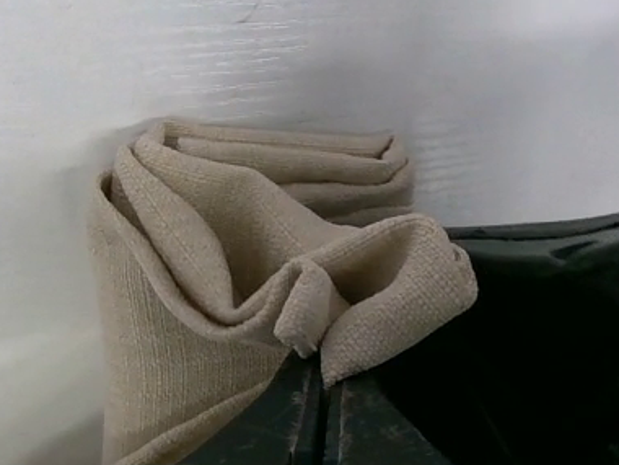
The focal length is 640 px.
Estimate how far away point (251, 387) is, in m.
0.14
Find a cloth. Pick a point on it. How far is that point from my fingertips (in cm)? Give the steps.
Where the fingertips would meet: at (332, 353), depth ≈ 14.9 cm
Cloth: at (246, 248), depth ≈ 14.1 cm
Forward = object depth - fingertip depth = 14.1 - 14.9 = -0.8 cm
Right of the fingertips ≈ -1.9 cm
Down from the fingertips ≈ -2.4 cm
Distance = √(forward² + right² + down²) = √((-0.8)² + (-1.9)² + (-2.4)²) = 3.2 cm
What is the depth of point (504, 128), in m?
0.19
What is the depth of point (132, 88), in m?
0.14
